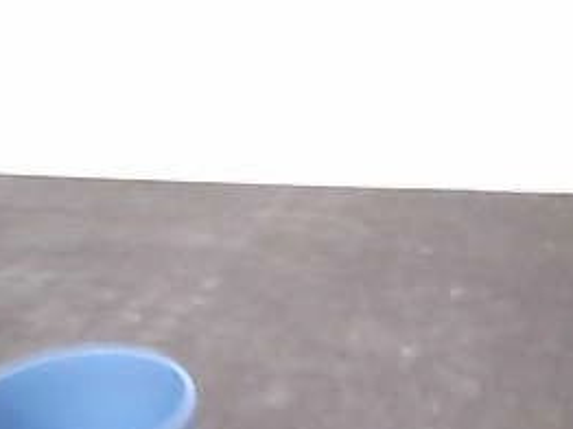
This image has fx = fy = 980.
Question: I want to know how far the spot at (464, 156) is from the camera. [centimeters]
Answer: 79.8

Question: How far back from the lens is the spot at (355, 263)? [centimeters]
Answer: 67.5

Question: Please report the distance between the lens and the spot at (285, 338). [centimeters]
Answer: 58.3

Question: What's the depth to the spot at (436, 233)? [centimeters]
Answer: 71.4

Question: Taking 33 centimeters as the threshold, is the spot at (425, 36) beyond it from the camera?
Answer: yes

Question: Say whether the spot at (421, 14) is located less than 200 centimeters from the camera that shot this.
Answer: yes

